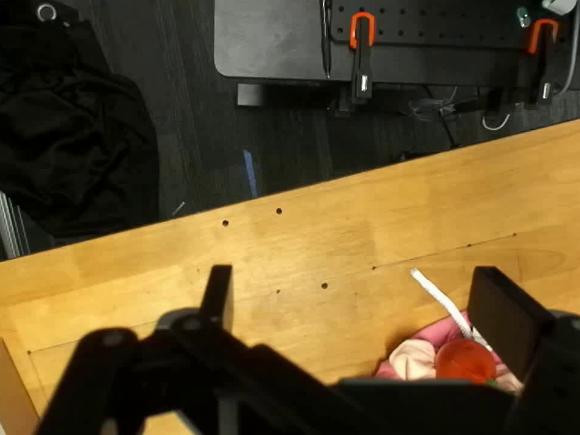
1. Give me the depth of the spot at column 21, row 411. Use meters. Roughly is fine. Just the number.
0.64
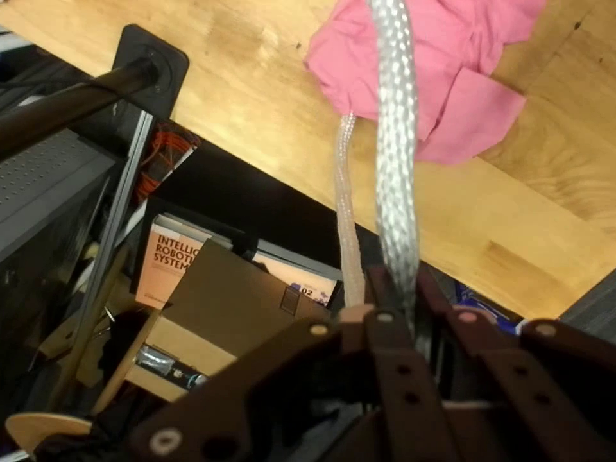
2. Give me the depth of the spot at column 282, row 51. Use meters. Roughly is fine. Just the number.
0.51
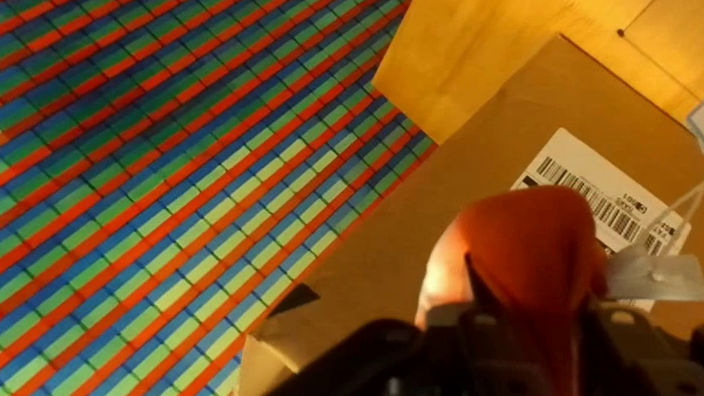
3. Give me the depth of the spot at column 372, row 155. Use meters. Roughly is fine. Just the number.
0.94
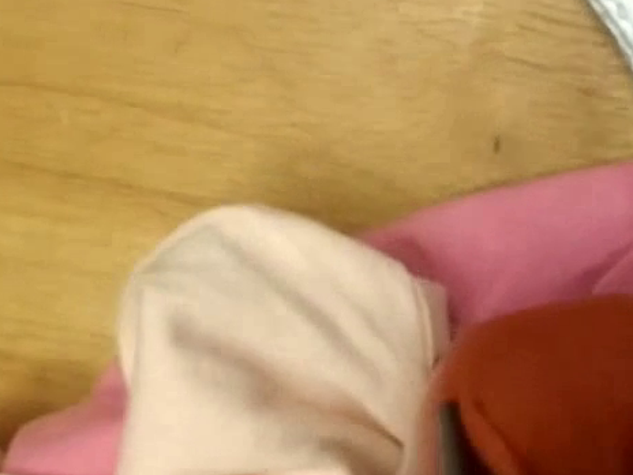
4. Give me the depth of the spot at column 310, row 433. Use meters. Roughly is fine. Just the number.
0.18
